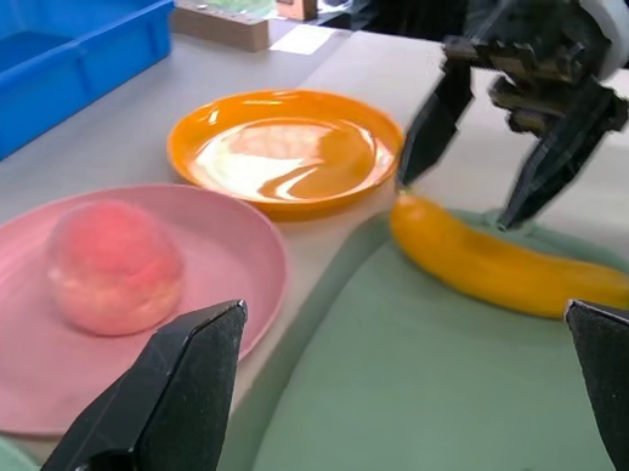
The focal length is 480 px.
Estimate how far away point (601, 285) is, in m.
0.27
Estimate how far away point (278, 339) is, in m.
0.26
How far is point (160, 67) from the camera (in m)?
0.57
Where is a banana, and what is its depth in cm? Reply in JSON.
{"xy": [487, 267], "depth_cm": 27.5}
